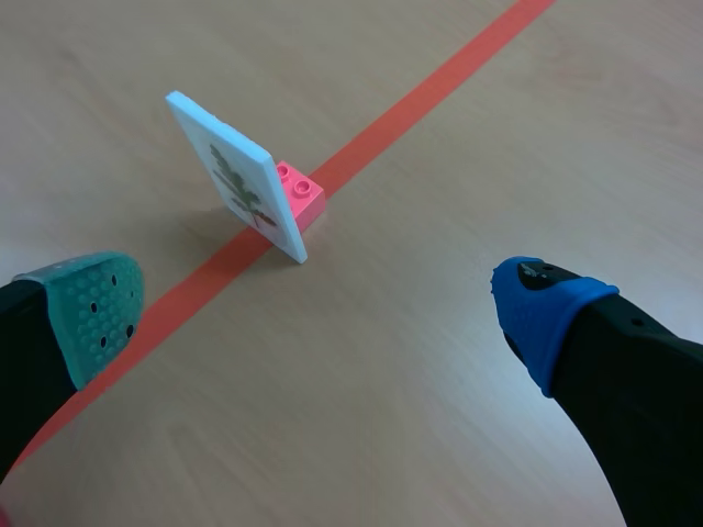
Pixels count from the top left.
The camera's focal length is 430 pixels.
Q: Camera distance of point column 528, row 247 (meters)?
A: 0.243 m
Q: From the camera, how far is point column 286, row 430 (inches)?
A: 8.4 in
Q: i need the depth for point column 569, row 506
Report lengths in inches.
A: 7.6 in
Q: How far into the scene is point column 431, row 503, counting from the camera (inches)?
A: 7.7 in
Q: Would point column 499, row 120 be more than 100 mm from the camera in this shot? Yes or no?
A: Yes
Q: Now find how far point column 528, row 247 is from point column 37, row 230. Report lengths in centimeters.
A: 29.8 cm
